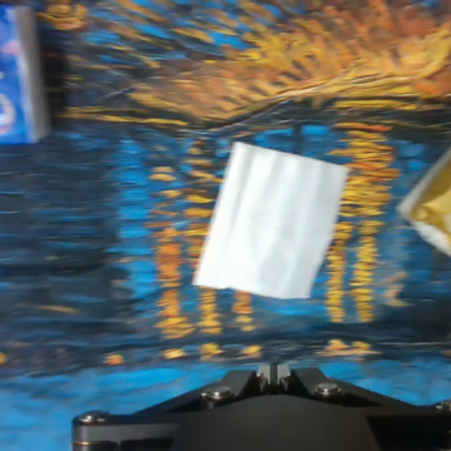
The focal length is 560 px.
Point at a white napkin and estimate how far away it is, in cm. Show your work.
Location: (276, 211)
Edges: (254, 293), (289, 154)
Size in pixels = sqrt((289 - 254)**2 + (293 - 154)**2) = 143 px
True size ~ 13.3 cm
Distance from the camera = focal length * true size / size in pixels = 560 * 13.3 / 143 = 52.1 cm
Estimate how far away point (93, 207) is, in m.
0.476
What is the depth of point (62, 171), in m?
0.463
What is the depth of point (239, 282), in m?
0.518
